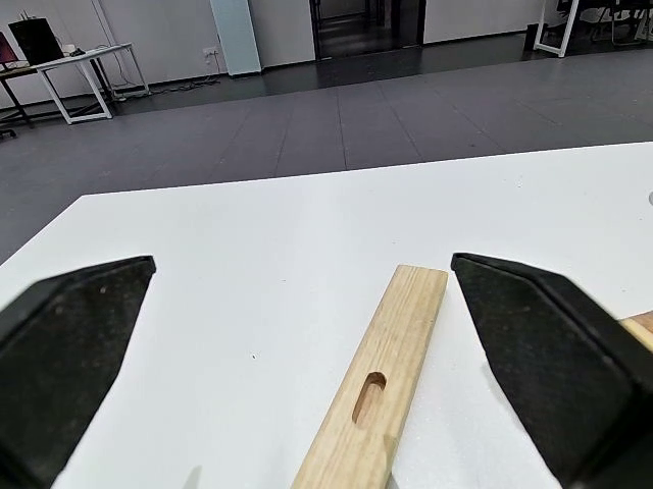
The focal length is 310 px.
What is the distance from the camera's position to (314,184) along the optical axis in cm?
43.7

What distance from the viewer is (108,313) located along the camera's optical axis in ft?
0.255

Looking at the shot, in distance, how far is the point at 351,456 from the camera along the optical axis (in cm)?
15.8

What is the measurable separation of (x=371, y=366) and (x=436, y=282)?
3.55 inches

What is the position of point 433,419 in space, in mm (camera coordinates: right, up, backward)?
(62, -92, -175)

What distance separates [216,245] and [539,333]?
33.7 cm

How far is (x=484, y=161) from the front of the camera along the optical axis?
41.8 cm

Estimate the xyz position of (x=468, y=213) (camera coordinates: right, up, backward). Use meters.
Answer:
(0.159, 0.047, -0.335)

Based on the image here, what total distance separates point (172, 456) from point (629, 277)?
34.4 centimetres

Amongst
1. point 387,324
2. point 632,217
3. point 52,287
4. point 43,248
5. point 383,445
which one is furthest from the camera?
point 43,248

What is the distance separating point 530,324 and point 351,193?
1.157 feet

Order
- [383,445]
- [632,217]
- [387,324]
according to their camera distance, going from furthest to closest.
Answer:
[632,217] → [387,324] → [383,445]

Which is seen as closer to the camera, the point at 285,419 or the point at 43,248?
the point at 285,419

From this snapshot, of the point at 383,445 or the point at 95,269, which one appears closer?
the point at 95,269

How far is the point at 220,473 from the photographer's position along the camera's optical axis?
0.170 m

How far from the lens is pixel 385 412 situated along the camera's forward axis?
17.1 centimetres

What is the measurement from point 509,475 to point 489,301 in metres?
0.128

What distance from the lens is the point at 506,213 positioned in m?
0.327

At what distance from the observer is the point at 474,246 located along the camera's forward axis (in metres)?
0.293

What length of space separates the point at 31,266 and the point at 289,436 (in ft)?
1.329

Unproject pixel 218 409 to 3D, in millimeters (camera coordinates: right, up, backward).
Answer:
(-67, -98, -200)

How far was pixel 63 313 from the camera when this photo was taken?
2.50 inches

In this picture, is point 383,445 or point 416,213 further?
point 416,213
